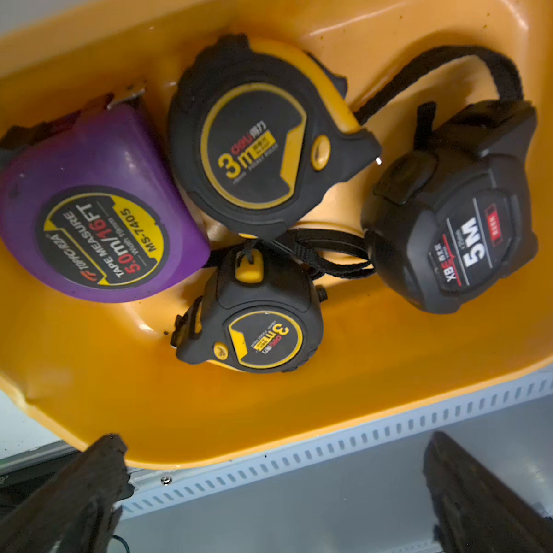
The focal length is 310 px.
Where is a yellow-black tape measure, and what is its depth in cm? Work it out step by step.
Pixel: (269, 139)
Endpoints: (184, 188), (330, 72)
Apparent size = √((330 − 184)² + (188 − 72)²) = 186 px
Actual size ≈ 6.0 cm
Depth = focal length × actual size ÷ apparent size = 310 × 6.0 ÷ 186 = 10.0 cm
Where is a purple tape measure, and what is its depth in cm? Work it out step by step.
Pixel: (94, 221)
Endpoints: (8, 249), (166, 168)
Apparent size = √((166 − 8)² + (249 − 168)²) = 178 px
Actual size ≈ 6.2 cm
Depth = focal length × actual size ÷ apparent size = 310 × 6.2 ÷ 178 = 10.8 cm
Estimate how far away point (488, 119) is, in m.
0.121
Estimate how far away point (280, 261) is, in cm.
14.7
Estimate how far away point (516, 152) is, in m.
0.116
